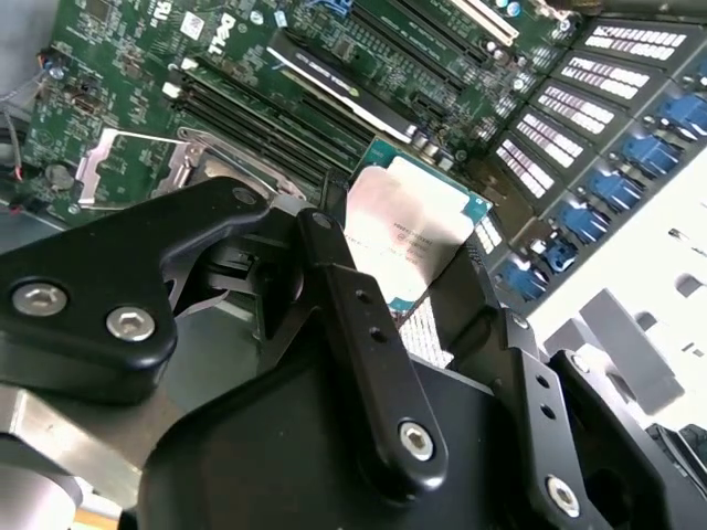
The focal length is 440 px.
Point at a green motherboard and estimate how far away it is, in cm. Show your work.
Location: (148, 69)
Endpoints: (33, 112), (512, 112)
Span in the image = 512 - 33 = 479 px
True span ~ 33.3 cm
Distance = focal length * true span / span in the image = 440 * 33.3 / 479 = 30.6 cm
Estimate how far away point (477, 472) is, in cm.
7.3
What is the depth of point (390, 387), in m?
0.07
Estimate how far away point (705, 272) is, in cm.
38.1
